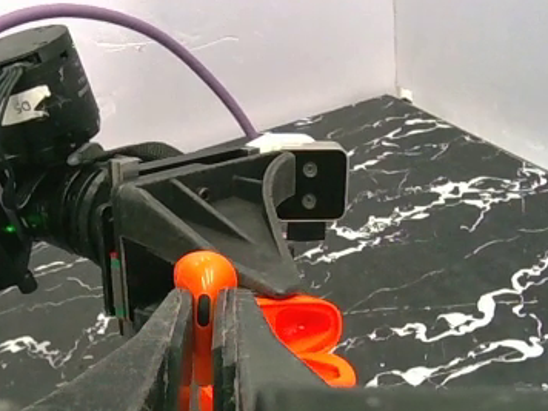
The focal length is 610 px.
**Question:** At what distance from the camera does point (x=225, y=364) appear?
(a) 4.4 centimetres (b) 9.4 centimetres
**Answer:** b

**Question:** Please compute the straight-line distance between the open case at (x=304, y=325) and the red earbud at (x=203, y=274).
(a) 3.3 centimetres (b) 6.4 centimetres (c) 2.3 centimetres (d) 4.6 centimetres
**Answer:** b

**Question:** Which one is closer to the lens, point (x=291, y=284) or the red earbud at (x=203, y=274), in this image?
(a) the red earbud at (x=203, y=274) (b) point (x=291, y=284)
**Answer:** a

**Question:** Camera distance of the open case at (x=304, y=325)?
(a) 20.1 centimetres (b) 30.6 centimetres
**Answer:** a

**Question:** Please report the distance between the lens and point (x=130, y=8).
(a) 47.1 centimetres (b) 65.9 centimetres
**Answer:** b

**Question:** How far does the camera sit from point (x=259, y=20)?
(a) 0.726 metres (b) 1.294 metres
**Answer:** a

